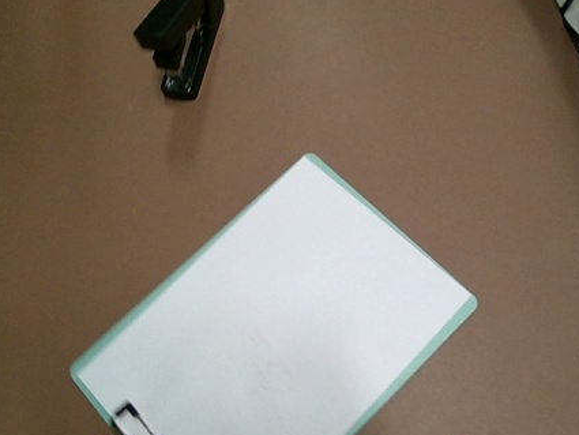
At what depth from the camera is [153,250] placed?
52.1cm

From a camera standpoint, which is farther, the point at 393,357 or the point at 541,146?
the point at 541,146

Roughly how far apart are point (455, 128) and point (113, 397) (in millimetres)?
409

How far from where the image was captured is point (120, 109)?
0.594 meters

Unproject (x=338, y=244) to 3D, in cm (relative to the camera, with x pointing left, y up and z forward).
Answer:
(-4.6, -2.6, 49.1)

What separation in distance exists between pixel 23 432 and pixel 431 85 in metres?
0.510

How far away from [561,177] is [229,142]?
328 millimetres

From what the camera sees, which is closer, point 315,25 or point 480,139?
point 480,139

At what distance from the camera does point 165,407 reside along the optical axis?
0.456 m

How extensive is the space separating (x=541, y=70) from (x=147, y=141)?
0.413 meters

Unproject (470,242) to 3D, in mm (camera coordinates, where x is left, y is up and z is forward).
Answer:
(-167, -23, 474)

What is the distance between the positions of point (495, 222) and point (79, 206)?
1.347 feet

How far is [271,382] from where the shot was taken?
1.479ft

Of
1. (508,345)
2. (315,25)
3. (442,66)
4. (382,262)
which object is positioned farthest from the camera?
(315,25)

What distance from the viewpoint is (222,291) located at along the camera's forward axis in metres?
0.491

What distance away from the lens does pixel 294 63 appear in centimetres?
58.2

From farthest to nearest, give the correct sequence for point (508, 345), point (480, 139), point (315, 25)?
point (315, 25), point (480, 139), point (508, 345)

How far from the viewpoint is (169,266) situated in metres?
0.512

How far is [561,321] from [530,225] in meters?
0.091

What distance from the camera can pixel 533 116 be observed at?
1.683 feet

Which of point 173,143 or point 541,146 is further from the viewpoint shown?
point 173,143

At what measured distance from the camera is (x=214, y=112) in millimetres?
573

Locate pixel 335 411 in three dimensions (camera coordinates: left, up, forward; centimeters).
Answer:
(-3.9, -16.4, 43.3)
